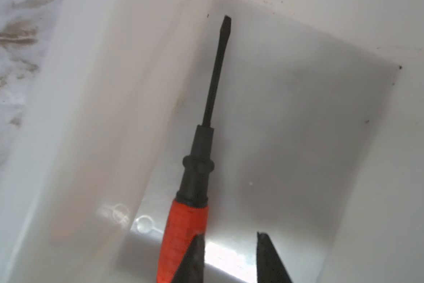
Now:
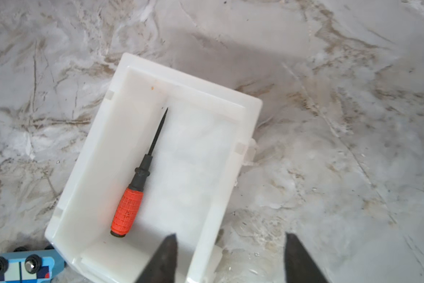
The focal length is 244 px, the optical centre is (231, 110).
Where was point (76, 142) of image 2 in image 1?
[9, 84]
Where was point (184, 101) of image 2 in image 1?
[254, 6]
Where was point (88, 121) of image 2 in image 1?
[30, 38]
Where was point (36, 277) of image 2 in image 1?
out of view
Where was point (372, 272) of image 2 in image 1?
out of view
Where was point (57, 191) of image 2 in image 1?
out of view
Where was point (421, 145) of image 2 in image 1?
out of view
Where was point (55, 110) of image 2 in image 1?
out of view
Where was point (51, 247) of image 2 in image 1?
out of view
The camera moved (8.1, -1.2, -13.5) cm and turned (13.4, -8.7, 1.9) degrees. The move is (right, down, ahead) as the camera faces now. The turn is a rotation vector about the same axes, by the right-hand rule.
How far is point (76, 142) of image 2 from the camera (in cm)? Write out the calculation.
In image 1: (9, 84)
Lens distortion: small
Corrected for the turn = (9, 84) rotated by (-13.4, 8.7, -1.9) degrees = (68, 147)
Shift in x = 68 - 76 = -8 px, too small to triangulate
Estimated depth ≈ 27.9 cm
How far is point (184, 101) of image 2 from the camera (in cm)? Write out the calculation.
In image 1: (254, 6)
Lens distortion: small, but non-square pixels can throw off triangulation
Estimated depth ≈ 26.3 cm
